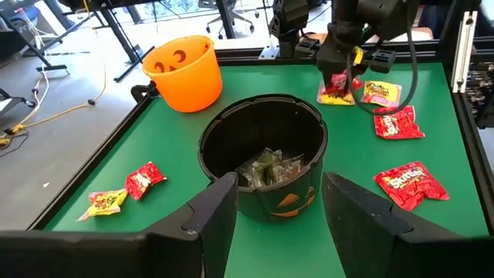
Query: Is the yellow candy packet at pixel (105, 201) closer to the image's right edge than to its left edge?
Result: No
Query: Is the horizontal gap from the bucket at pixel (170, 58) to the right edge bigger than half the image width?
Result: Yes
